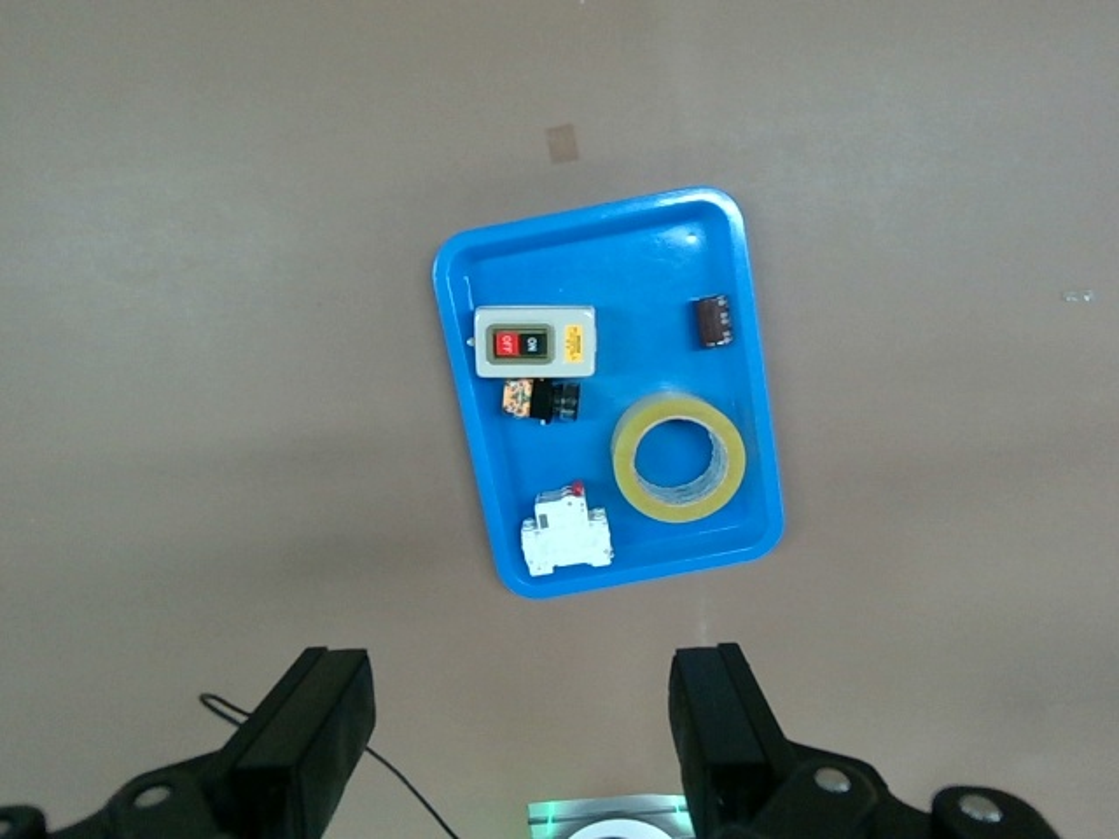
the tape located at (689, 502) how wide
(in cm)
11.3 centimetres
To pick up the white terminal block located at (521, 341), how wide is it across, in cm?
5.7 centimetres
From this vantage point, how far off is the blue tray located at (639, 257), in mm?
593 millimetres
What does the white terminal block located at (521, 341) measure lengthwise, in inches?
3.9 inches
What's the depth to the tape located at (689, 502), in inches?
23.3 inches
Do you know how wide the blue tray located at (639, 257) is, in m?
0.263 metres
